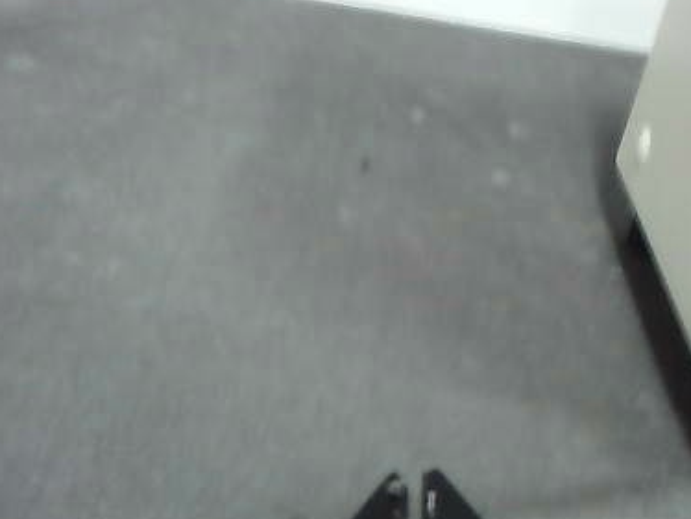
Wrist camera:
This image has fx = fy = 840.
farthest of the surface at (193, 193) and the surface at (218, 74) - the surface at (218, 74)
camera distance difference the surface at (453, 165) vs the surface at (132, 322) - 0.148m
the surface at (170, 168) depth estimate - 0.430m
the surface at (202, 283) range from camera - 0.352m
sensor-to-surface at (294, 482) distance - 0.267m
measured distance the surface at (453, 165) to the surface at (170, 168) - 0.154m
